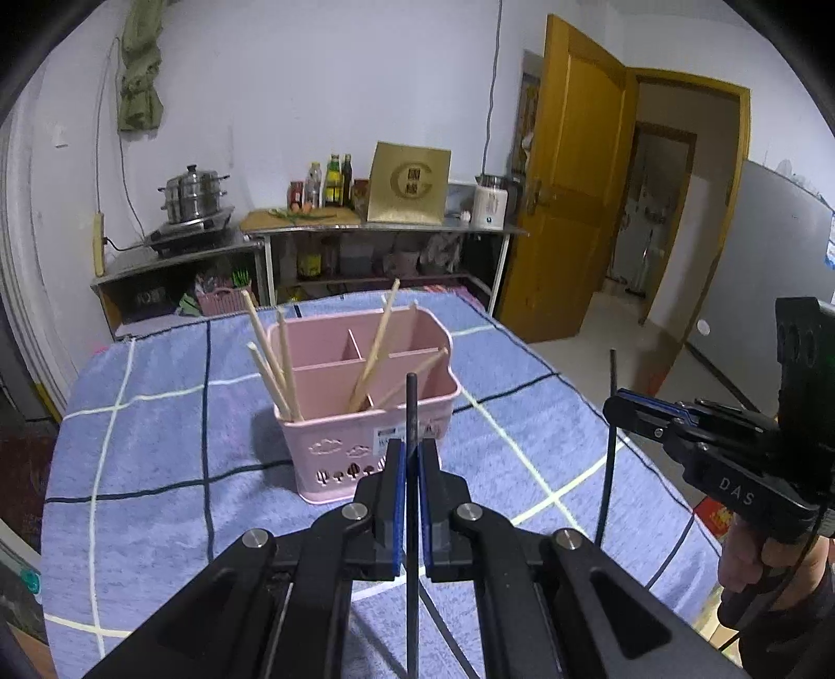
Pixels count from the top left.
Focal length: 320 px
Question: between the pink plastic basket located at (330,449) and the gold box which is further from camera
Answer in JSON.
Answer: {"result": "gold box"}

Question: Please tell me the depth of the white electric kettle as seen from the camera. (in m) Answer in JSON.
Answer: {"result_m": 1.187}

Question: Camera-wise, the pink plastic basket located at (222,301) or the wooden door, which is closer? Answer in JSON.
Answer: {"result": "pink plastic basket"}

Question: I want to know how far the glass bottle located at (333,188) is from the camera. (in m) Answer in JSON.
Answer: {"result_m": 1.291}

